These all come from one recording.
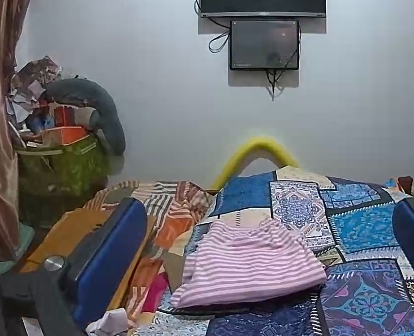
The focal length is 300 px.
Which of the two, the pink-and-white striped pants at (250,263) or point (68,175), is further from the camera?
Point (68,175)
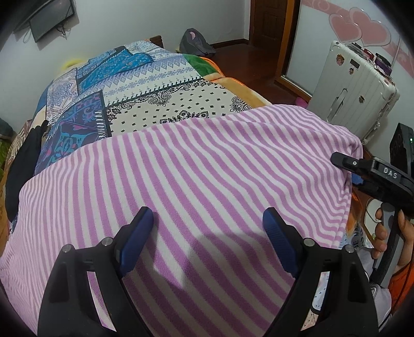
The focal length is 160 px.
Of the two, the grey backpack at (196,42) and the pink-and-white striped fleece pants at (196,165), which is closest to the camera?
The pink-and-white striped fleece pants
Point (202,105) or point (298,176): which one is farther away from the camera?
Point (202,105)
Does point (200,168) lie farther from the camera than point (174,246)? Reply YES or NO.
YES
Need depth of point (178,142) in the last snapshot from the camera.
0.5 ft
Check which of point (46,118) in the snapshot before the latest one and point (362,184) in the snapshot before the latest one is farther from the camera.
Point (46,118) in the snapshot before the latest one
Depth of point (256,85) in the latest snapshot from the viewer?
3.7 ft
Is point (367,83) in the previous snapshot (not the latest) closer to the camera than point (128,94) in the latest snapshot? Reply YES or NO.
NO
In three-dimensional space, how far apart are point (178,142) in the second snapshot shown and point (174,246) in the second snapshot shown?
0.3 ft
